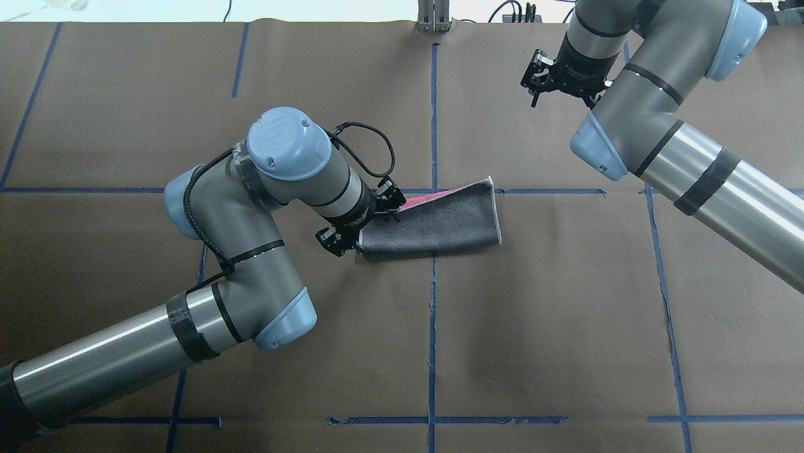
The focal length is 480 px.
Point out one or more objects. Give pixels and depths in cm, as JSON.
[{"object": "aluminium frame post", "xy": [433, 15], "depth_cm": 99.2}]
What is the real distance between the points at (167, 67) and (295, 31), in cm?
26.7
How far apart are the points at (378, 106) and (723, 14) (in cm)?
63.6
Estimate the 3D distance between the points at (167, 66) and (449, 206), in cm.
65.4
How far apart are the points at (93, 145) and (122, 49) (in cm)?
23.2
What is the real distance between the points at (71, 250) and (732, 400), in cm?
114.2
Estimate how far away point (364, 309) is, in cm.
81.7
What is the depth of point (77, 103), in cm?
95.8
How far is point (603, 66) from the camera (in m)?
0.632
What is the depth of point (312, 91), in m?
0.974
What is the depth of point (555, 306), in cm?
82.1
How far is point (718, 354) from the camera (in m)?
0.796
